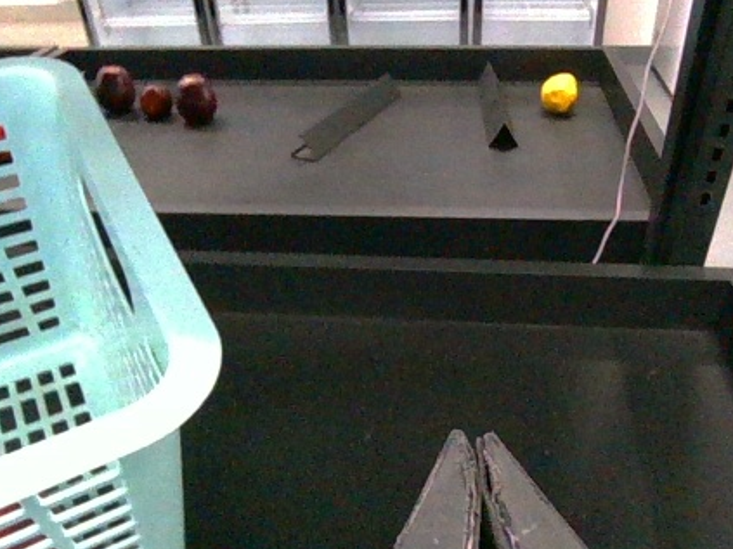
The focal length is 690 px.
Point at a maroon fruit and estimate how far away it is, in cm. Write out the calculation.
Position in the image: (198, 103)
Endpoints: (197, 75), (197, 125)
Size in the image = 125 − 75 = 50 px
True size ≈ 9.4 cm
Depth = focal length × true size ÷ size in the image = 690 × 9.4 ÷ 50 = 129.7 cm
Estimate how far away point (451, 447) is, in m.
0.099
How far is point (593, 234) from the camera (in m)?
0.844
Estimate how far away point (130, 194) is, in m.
0.279
